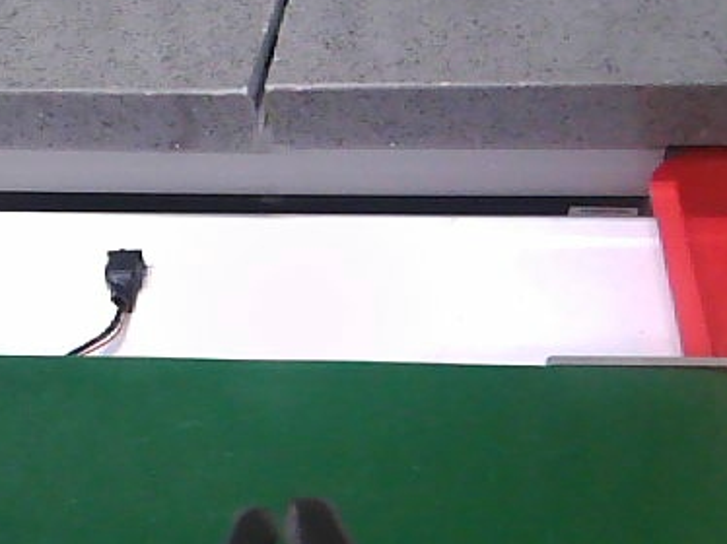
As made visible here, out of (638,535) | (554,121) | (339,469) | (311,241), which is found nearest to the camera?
(638,535)

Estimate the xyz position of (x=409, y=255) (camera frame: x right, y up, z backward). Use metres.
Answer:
(0.026, 0.009, -0.555)

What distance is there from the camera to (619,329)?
0.510 meters

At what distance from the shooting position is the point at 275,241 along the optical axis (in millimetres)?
570

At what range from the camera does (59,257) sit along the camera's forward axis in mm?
568

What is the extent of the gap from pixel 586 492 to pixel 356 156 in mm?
259

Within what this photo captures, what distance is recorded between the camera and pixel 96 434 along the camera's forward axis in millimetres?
387

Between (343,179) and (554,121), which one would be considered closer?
(554,121)

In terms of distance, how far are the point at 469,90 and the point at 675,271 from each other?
13.8 cm

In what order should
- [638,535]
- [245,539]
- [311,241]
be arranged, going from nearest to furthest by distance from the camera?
[245,539], [638,535], [311,241]

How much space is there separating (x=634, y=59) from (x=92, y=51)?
0.297 meters

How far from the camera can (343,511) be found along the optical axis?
358 millimetres

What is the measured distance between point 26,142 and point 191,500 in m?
0.282

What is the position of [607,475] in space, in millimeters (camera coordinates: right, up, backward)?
(91, -76, -367)

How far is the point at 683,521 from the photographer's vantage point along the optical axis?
35.2 centimetres

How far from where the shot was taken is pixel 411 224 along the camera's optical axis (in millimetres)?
574

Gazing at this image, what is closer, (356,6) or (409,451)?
(409,451)

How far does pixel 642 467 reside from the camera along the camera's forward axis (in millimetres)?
368

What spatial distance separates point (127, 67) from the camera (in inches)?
21.11

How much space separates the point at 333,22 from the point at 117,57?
125 mm

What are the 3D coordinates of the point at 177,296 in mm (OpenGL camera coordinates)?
(-106, -14, -541)

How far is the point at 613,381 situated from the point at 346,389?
0.351 ft

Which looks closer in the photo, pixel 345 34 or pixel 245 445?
pixel 245 445
